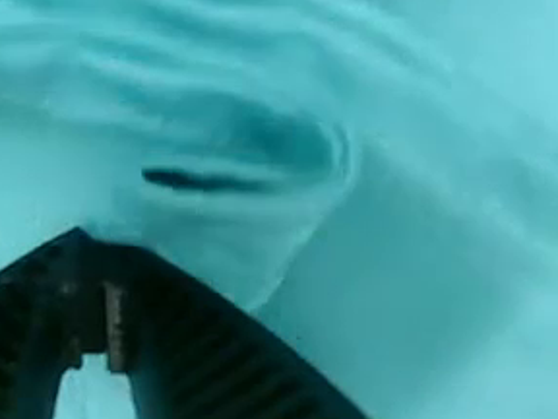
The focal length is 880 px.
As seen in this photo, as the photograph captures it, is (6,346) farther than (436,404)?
No

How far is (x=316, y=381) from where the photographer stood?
0.101m

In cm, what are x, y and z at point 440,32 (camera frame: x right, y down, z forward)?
(2.0, -2.2, 11.0)

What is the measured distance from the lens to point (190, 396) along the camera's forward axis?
0.319ft

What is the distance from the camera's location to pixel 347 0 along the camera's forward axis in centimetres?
10.7

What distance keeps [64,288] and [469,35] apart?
0.197 feet

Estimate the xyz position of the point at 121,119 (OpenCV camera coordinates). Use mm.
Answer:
(-21, -12, 114)

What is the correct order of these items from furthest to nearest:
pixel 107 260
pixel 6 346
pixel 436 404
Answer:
pixel 436 404, pixel 107 260, pixel 6 346

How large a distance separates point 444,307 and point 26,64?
0.070 meters

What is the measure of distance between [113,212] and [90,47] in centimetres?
2.6

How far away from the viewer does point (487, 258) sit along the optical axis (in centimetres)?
12.9

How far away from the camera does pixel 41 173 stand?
0.118 m

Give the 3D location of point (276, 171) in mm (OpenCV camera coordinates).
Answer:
(0, -5, 119)

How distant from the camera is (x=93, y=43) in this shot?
0.107m

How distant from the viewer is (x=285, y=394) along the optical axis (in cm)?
9.8

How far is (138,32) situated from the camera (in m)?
0.107

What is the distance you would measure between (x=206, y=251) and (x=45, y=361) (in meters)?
0.031

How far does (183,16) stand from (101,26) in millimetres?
10

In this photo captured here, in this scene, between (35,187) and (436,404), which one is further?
(436,404)

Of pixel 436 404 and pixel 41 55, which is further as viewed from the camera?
pixel 436 404

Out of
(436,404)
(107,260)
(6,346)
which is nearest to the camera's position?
(6,346)

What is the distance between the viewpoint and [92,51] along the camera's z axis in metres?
0.107
